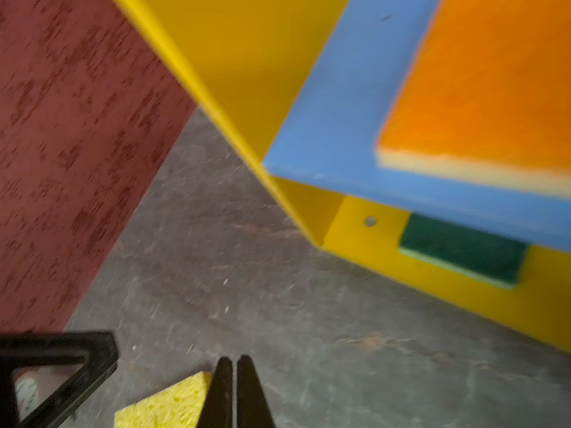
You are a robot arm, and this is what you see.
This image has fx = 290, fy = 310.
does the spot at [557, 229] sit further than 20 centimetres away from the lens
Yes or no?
no
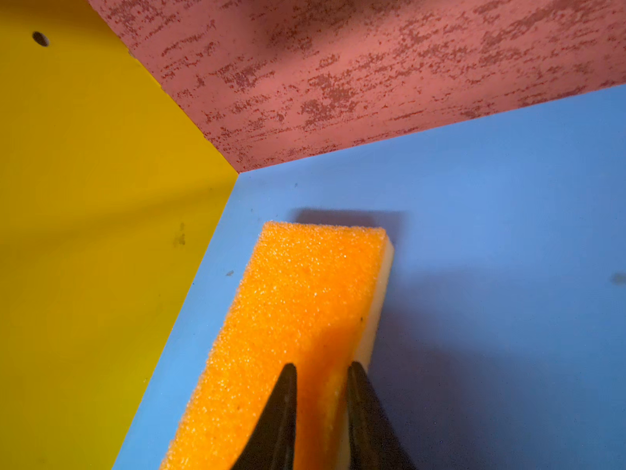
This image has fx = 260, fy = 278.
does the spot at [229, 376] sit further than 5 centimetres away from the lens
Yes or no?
yes
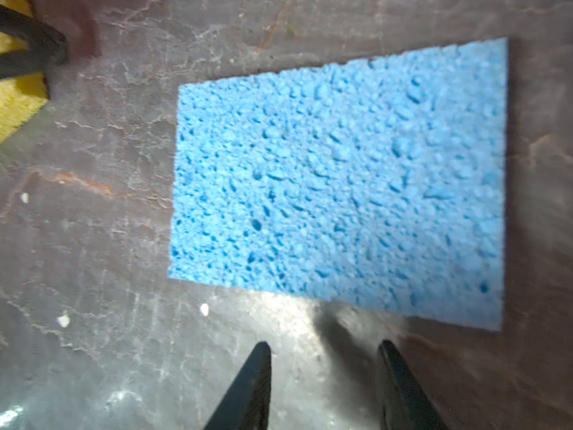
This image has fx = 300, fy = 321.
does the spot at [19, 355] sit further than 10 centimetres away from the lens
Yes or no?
yes
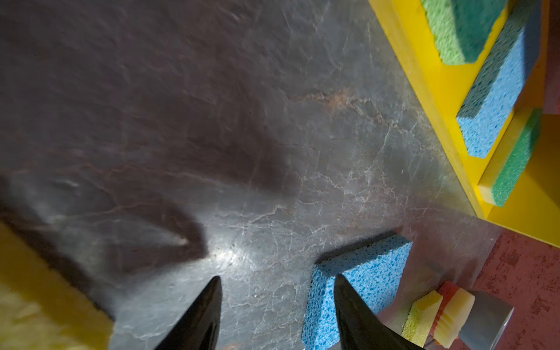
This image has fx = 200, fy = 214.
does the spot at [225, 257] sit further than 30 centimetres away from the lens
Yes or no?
no
